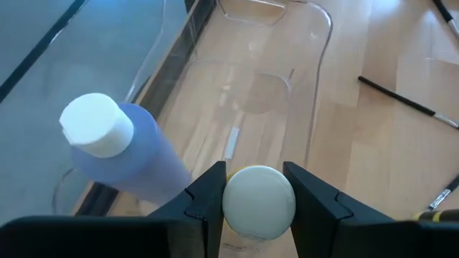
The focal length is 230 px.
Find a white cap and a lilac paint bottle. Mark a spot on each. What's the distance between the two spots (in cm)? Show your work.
White cap: at (97, 126), depth ~ 10.6 cm
Lilac paint bottle: at (123, 154), depth ~ 12.3 cm
Difference across the image ~ 1.5 cm
Depth difference = 12.3 - 10.6 = 1.7 cm
Straight-line distance = sqrt(difference across the image**2 + depth difference**2) = sqrt(1.5**2 + 1.7**2) = 2.3 cm
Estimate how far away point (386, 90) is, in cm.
31.1
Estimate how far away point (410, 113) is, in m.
0.301
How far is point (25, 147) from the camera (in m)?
1.133
